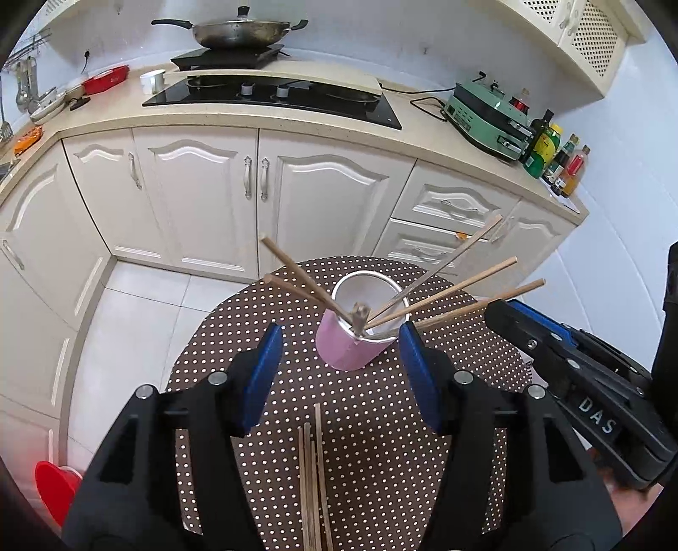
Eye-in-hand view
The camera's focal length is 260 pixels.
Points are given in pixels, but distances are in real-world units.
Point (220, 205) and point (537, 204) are 1.031 m apart.
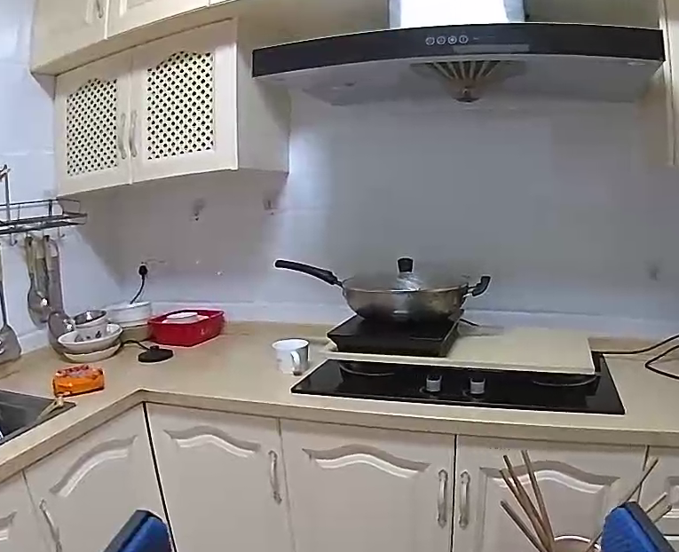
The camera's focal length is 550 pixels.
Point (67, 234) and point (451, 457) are 1.463 m apart.
